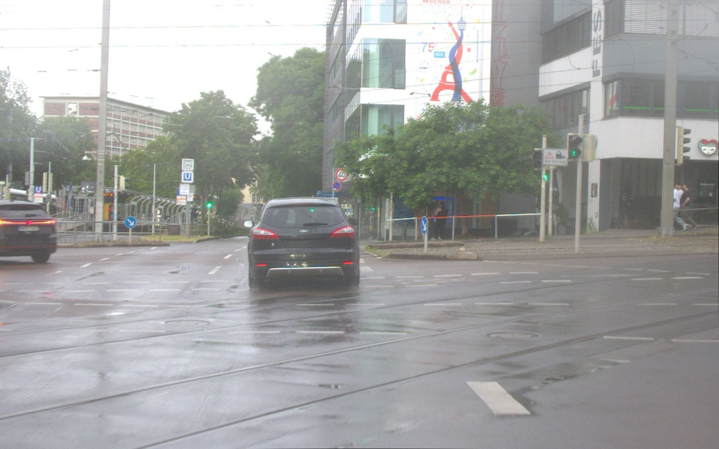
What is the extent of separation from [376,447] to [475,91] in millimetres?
53733

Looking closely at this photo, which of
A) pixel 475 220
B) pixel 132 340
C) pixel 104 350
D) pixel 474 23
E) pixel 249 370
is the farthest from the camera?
pixel 474 23

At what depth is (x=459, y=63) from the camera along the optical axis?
60818 mm

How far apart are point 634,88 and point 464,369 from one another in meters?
38.9

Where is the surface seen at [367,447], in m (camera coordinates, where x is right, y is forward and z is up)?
(0.06, 7.94, -1.40)

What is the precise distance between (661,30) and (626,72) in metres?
2.04

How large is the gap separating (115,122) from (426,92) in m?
15.1

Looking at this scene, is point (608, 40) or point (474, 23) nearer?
point (608, 40)

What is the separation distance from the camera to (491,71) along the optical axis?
60894 mm

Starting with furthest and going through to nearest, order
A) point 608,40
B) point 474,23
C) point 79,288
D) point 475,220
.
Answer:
point 474,23 > point 475,220 > point 608,40 > point 79,288

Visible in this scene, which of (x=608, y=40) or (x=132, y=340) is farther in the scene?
(x=608, y=40)

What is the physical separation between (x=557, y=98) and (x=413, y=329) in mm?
45883

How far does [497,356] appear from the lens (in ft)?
40.5

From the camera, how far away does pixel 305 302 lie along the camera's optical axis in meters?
17.9

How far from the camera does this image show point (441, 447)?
8.04 m

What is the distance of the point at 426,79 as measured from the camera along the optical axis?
60.8 metres

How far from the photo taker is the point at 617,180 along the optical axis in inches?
1999

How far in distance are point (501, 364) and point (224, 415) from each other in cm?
358

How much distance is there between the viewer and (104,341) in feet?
43.4

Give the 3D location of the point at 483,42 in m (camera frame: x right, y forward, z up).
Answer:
(5.98, 60.87, 8.36)

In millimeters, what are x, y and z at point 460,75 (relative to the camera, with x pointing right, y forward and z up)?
(4913, 60811, 6824)

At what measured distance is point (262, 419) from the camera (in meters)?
8.91

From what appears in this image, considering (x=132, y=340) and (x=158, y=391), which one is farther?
(x=132, y=340)
